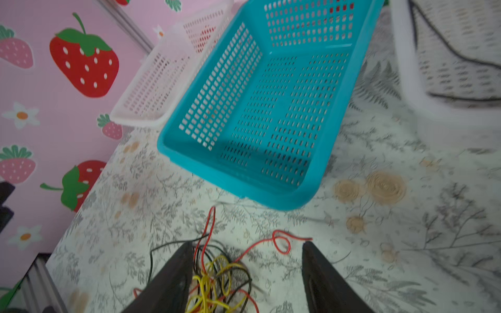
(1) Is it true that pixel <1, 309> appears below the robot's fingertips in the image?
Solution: Yes.
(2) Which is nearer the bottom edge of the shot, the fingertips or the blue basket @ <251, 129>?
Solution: The fingertips are nearer the bottom of the shot than the blue basket @ <251, 129>.
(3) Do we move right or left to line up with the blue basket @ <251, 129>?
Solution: Looks like right.
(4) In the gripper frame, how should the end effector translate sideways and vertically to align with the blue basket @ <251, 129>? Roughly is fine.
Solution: It's 1 cm right and 3 cm down.
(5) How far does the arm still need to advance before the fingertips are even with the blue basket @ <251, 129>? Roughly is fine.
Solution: About 27 cm, forward only.
